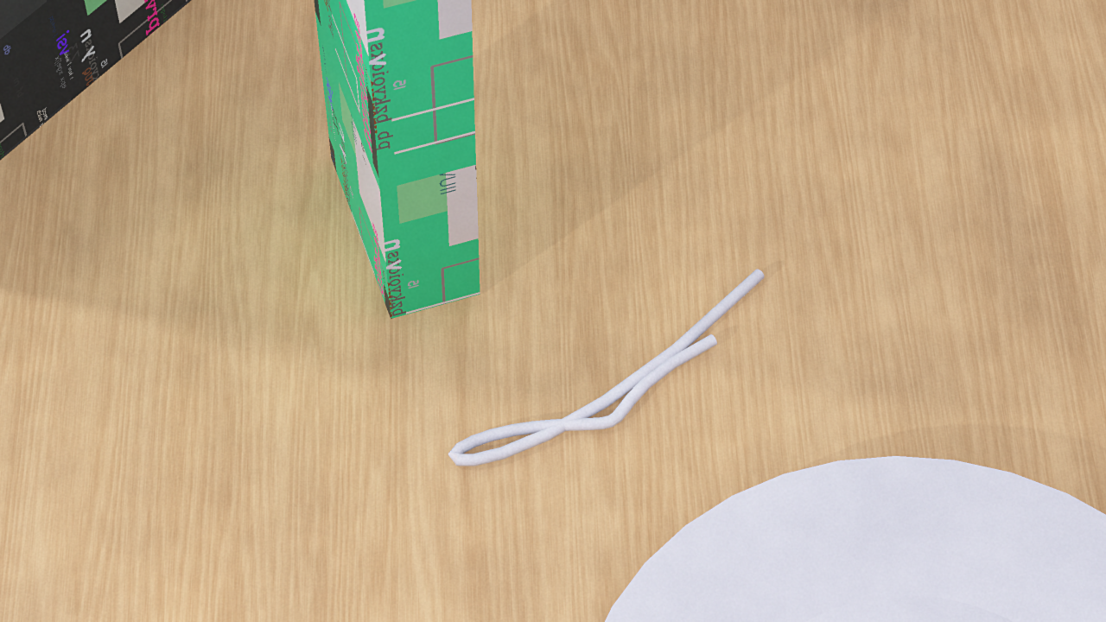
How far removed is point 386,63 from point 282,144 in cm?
18.2

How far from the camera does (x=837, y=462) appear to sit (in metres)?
0.90

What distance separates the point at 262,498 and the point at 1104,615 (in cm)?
30.9

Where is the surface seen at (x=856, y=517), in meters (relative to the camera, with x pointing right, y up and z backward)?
(0.111, -0.075, -0.888)

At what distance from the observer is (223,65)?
102.3 cm

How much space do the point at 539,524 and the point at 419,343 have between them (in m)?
0.09

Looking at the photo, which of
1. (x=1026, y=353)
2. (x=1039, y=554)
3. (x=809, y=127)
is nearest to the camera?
(x=1039, y=554)

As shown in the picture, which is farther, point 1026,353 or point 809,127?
point 809,127

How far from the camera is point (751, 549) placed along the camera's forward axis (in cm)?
88.0

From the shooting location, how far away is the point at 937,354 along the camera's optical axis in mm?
943

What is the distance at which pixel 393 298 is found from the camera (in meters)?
0.94

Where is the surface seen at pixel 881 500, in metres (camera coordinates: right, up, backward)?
(0.120, -0.069, -0.891)

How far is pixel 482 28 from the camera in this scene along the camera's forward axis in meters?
1.03

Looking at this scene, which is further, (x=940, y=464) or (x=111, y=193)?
(x=111, y=193)

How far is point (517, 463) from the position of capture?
2.998ft

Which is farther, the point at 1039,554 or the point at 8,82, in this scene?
the point at 8,82

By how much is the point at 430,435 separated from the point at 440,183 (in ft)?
0.32

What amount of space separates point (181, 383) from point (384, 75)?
0.17 meters

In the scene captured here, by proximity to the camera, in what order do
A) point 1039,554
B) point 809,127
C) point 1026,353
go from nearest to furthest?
point 1039,554, point 1026,353, point 809,127

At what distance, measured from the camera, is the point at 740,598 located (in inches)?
34.29

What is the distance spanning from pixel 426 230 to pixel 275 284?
0.08 metres

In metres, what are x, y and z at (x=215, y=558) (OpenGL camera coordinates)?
(-0.123, -0.090, -0.890)

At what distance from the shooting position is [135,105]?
101.0cm
